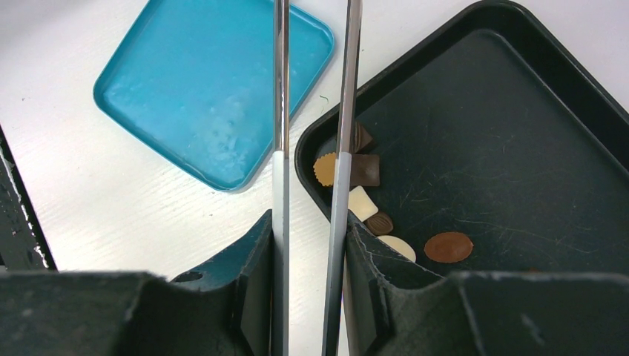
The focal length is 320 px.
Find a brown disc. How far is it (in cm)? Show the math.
Pixel: (449, 246)
Edge pixels: (424, 247), (472, 247)
Size in the image = 472 - 424 = 48 px
True size ≈ 3.7 cm
Distance from the camera = focal length * true size / size in the image = 320 * 3.7 / 48 = 24.7 cm
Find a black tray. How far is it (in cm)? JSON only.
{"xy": [496, 125], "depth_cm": 28.2}
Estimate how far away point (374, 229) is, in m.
0.272
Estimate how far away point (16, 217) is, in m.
0.316
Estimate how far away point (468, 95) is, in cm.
28.7
